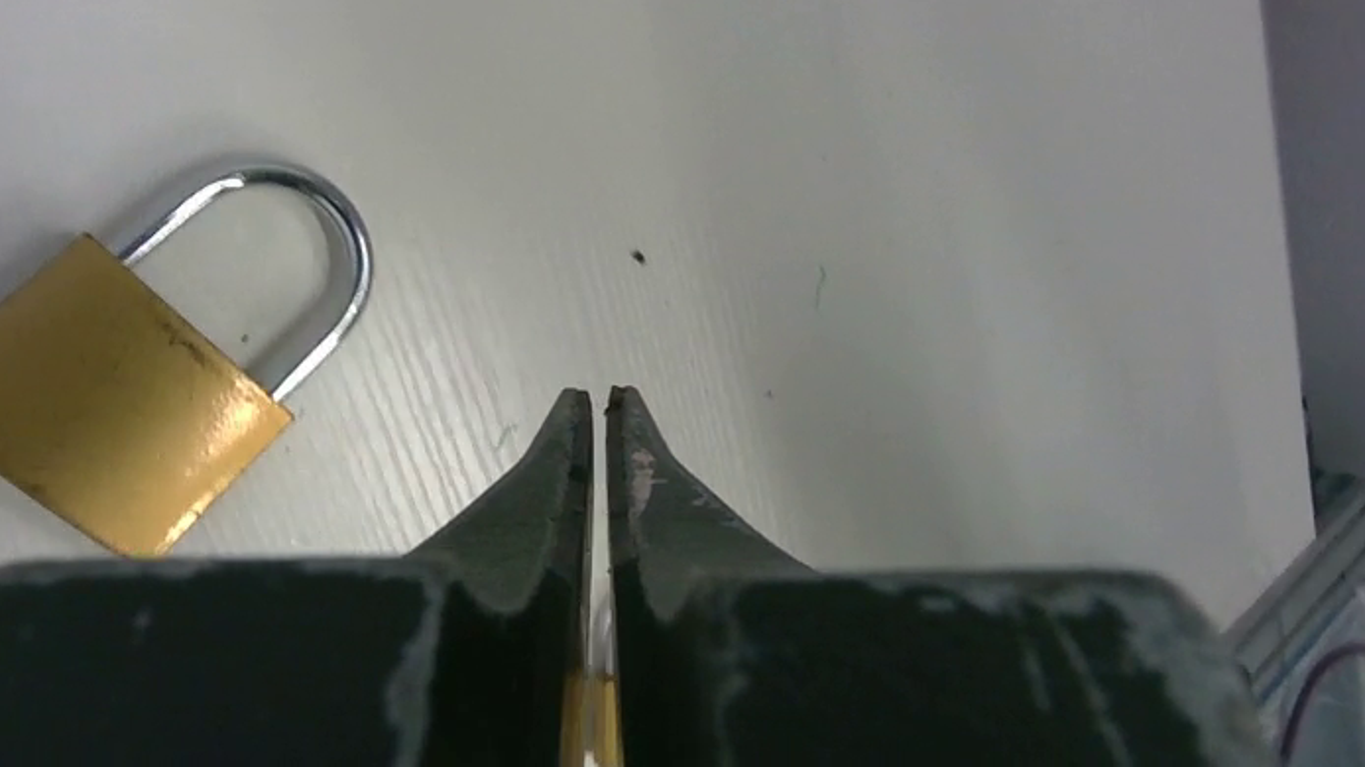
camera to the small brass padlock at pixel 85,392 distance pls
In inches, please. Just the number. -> 7.6
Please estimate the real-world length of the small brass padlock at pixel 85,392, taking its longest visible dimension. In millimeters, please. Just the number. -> 100
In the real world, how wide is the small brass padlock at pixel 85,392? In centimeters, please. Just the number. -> 6.4
